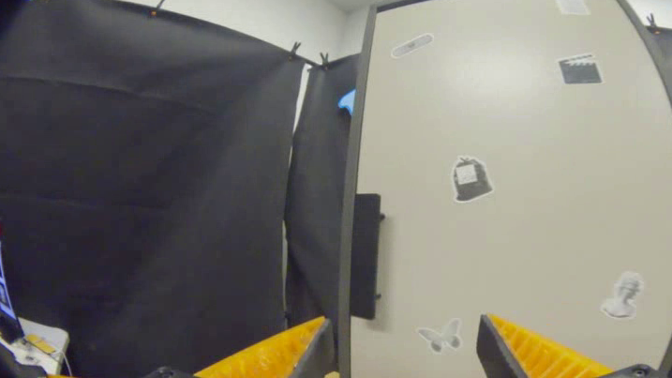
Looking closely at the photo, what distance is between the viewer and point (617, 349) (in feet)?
0.447

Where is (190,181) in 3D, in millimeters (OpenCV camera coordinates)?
(-575, -39, 1087)

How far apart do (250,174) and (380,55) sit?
770 millimetres

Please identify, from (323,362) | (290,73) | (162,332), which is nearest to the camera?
(323,362)

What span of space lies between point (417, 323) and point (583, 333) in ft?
0.535

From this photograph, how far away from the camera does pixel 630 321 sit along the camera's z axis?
5.40 inches

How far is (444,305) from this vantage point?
251mm

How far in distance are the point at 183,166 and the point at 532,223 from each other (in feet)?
3.954

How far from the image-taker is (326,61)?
1323 millimetres

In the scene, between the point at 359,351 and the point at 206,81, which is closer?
the point at 359,351

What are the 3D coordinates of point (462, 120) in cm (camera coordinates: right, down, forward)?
(12.7, -8.2, 28.3)

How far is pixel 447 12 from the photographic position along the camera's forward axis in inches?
13.01

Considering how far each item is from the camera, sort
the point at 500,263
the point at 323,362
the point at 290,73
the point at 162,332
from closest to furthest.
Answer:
the point at 323,362 < the point at 500,263 < the point at 162,332 < the point at 290,73

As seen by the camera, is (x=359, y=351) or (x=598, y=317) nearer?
(x=598, y=317)

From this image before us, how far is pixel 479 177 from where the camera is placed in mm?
259

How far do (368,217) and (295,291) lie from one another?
0.946 m

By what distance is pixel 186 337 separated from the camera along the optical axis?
89.1 cm

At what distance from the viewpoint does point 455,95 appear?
29.4 centimetres

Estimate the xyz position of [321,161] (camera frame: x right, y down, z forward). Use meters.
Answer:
(-0.060, -0.119, 1.165)

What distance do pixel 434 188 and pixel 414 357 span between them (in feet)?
0.659

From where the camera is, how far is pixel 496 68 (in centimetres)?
27.0

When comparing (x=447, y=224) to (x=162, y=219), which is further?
(x=162, y=219)

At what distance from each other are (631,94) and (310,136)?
1.149 m
